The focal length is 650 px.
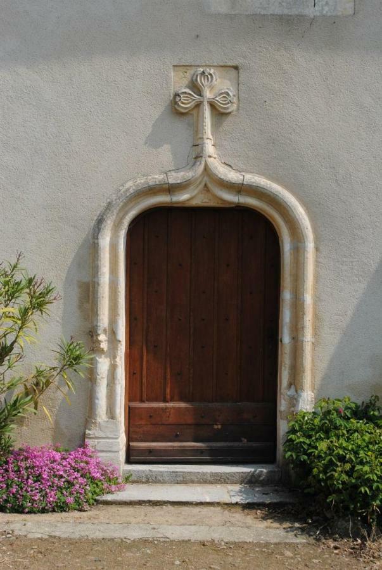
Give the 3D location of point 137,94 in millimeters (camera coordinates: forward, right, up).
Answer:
(4879, -403, 1430)

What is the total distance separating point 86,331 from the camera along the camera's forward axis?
4.92m

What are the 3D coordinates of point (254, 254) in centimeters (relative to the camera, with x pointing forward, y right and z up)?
(514, 50, 24)

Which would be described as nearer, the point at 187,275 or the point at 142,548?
the point at 142,548

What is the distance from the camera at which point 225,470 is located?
4984 mm

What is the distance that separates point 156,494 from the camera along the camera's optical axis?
185 inches

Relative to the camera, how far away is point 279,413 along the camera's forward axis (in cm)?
499

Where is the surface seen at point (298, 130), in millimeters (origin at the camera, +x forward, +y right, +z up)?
(4918, 808, 1169)

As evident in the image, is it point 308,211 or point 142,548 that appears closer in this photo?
point 142,548

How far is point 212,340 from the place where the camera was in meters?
5.15

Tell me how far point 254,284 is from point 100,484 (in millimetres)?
1901

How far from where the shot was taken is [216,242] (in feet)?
16.8

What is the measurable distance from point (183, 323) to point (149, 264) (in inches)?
21.0

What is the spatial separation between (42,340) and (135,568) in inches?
74.1

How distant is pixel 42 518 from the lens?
14.2 ft

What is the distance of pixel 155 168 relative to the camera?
4.90m

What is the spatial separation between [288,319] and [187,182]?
4.20 ft

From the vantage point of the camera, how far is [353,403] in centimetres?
491

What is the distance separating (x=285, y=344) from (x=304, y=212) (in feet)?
3.32

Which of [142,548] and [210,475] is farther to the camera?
[210,475]

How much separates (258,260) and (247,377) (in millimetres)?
927
